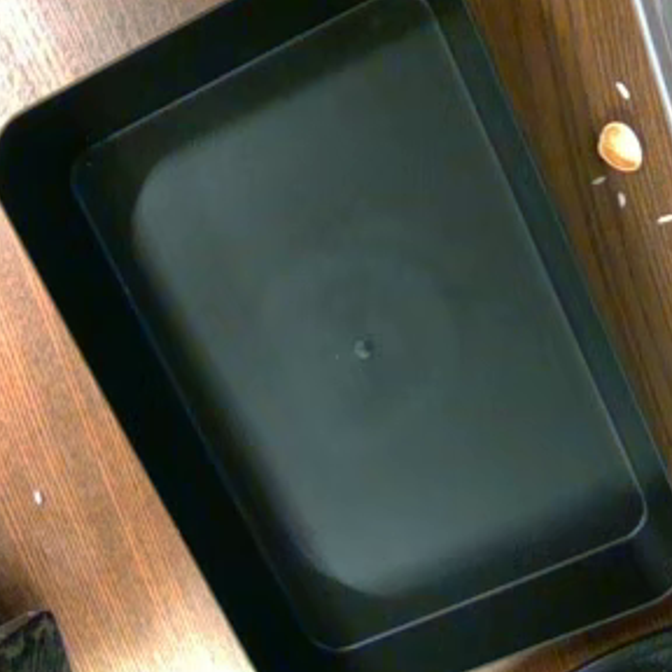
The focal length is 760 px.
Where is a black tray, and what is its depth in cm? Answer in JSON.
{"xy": [276, 197], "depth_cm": 31.4}
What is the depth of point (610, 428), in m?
0.327
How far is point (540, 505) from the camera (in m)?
0.335
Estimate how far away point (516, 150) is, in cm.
29.9
